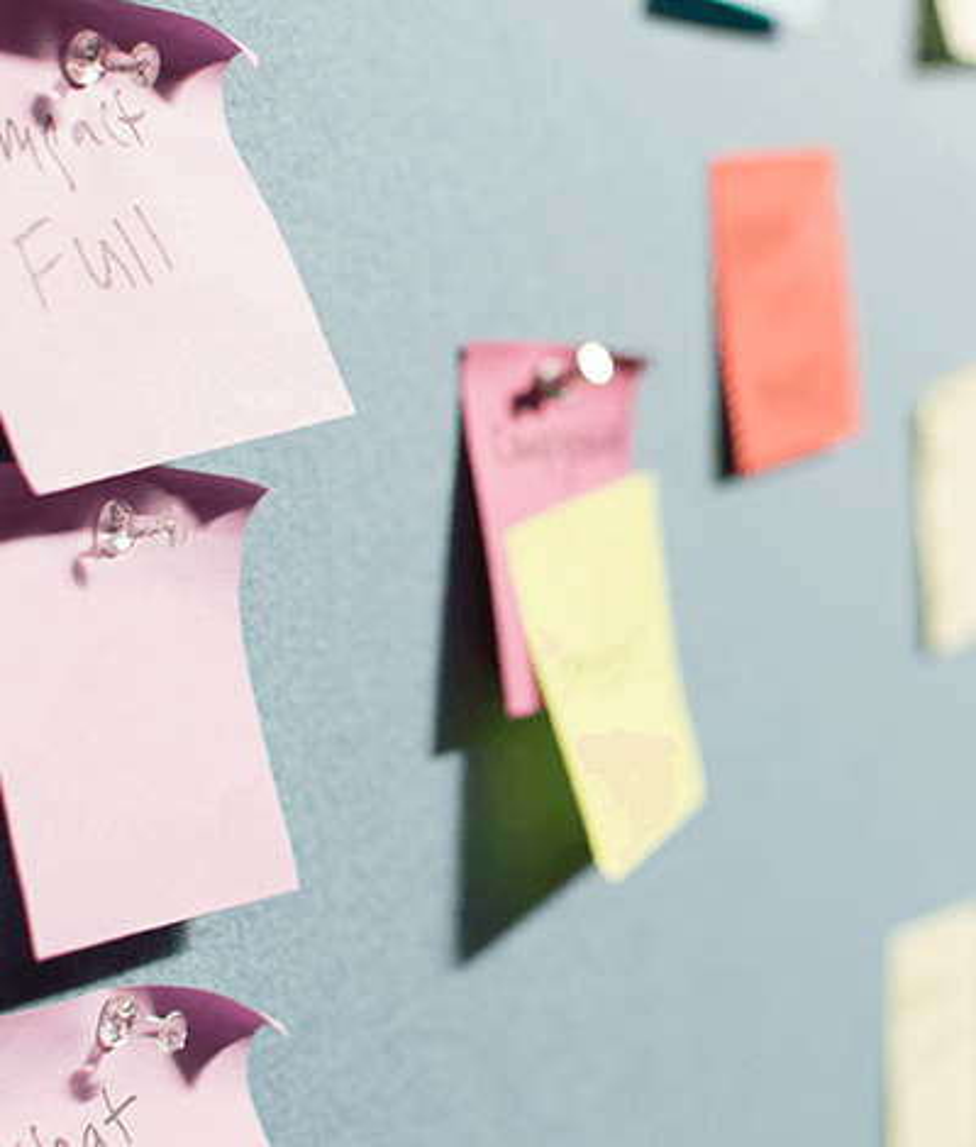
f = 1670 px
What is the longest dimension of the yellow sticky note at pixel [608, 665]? about 3.0 inches
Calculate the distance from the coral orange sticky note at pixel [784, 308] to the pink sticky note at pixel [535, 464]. about 3.6 inches
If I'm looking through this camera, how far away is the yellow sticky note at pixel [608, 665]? about 13.9 inches
